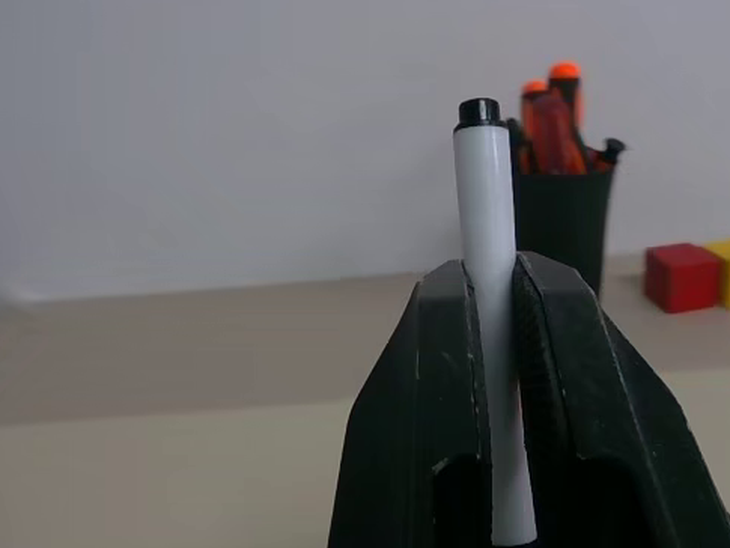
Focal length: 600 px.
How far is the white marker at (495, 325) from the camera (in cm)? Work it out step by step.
True size ≈ 7.1 cm
Opposite edges: (478, 99), (512, 545)
Size in pixels = sqrt((512 - 478)^2 + (545 - 99)^2) = 447 px
Depth = focal length * true size / size in pixels = 600 * 7.1 / 447 = 9.5 cm
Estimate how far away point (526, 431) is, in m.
0.075
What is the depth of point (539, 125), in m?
0.412
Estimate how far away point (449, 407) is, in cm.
6.3
